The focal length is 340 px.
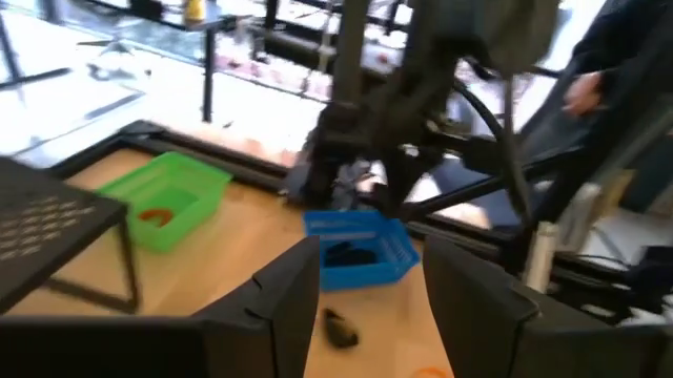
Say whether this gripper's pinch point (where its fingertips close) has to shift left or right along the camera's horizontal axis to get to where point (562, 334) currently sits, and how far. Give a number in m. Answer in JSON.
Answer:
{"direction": "right", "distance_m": 0.022}

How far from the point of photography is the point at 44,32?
2.900 metres

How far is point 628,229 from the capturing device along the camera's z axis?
8.829 feet

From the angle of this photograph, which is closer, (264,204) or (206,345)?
(206,345)

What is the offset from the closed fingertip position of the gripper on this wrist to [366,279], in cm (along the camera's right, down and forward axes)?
(2.7, 10.1, 35.7)

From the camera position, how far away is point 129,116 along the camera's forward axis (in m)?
2.279

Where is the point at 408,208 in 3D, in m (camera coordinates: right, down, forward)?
(0.117, 0.027, 0.580)

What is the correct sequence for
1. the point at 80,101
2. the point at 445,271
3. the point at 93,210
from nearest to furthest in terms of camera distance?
the point at 445,271, the point at 93,210, the point at 80,101

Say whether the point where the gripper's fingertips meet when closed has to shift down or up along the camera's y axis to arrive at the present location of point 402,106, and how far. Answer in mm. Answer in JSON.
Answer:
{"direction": "up", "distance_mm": 91}

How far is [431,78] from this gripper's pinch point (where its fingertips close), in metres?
0.226

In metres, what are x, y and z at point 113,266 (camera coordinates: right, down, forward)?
(-0.278, 0.091, 0.414)

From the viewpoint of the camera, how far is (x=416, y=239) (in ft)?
1.978

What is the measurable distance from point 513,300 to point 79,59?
3.610 metres

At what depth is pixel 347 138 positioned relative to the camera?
52.3 centimetres

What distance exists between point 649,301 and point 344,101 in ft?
2.061

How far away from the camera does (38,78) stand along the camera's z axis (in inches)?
93.72

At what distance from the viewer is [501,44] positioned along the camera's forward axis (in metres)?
0.225

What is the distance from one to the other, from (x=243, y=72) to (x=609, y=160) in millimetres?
2904

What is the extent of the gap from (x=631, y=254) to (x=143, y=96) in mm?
3726

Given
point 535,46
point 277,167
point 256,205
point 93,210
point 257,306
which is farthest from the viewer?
point 277,167

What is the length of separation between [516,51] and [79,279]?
1.608ft

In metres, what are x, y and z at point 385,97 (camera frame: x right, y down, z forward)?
(0.039, -0.082, 0.292)

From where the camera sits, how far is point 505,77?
0.242 metres

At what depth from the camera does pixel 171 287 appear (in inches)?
16.13

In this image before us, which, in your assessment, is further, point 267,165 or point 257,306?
point 267,165

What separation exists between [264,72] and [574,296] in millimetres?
2838

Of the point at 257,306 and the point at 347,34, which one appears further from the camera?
the point at 347,34
